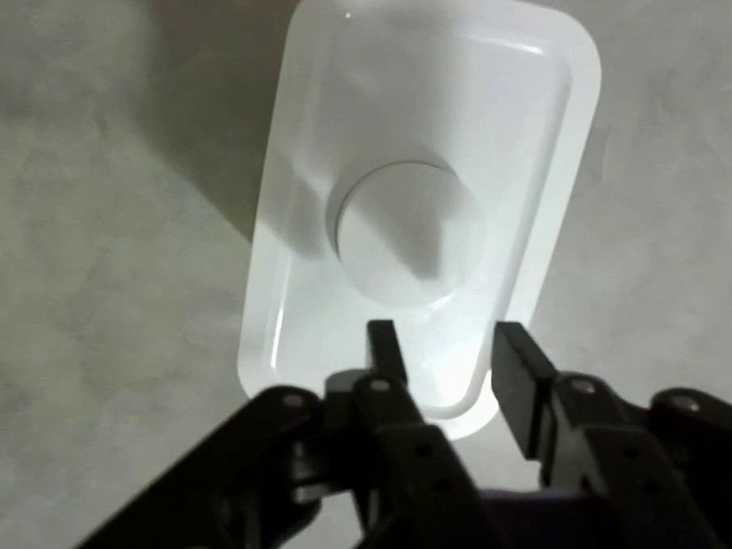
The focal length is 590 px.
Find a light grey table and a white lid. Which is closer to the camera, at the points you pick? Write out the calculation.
Light grey table: pixel (27, 282), depth ≈ 37.3 cm
White lid: pixel (327, 330), depth ≈ 21.8 cm
Depths: 21.8 < 37.3
Answer: white lid
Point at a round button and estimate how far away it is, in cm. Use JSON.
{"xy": [410, 241], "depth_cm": 20.5}
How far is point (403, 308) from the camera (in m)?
0.215
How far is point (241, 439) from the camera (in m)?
0.107
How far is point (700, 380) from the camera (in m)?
0.419
